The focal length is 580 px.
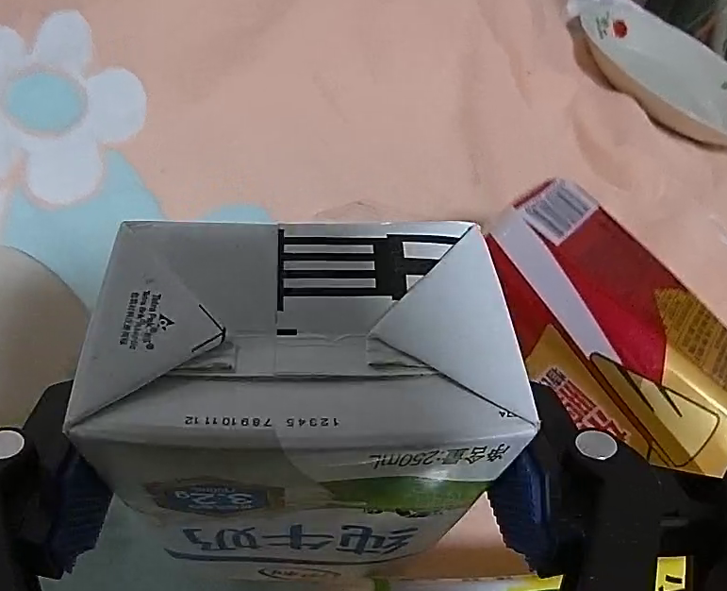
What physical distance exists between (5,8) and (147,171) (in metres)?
0.106

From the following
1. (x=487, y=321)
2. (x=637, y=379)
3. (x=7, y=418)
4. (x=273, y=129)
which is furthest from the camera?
(x=273, y=129)

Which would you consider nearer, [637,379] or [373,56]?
[637,379]

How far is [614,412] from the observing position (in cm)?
17.2

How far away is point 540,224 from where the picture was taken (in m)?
0.188

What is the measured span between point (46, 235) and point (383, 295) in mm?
200

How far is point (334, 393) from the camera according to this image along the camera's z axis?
0.260 ft

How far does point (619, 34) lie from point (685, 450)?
0.408 meters

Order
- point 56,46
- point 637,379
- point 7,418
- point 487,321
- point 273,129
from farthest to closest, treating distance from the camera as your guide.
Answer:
1. point 273,129
2. point 56,46
3. point 637,379
4. point 7,418
5. point 487,321

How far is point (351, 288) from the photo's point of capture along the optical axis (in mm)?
91

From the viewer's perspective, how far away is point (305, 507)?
0.308 feet

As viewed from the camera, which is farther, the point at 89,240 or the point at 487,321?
the point at 89,240

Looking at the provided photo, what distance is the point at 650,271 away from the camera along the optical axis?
18.5 cm

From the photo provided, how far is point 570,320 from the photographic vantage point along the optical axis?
17.6cm

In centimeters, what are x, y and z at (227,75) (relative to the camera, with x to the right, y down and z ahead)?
(-7.0, -11.2, 28.0)

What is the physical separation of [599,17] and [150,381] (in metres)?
0.485

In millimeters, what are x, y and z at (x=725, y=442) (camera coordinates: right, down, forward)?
(114, 52, 155)

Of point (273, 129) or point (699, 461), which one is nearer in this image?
point (699, 461)

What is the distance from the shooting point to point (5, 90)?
22.1 centimetres

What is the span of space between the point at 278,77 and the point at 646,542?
0.279 meters

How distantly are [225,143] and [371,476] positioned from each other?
22.9 centimetres

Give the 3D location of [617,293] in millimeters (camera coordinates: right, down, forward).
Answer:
(82, 2, 176)

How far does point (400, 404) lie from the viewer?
80 millimetres
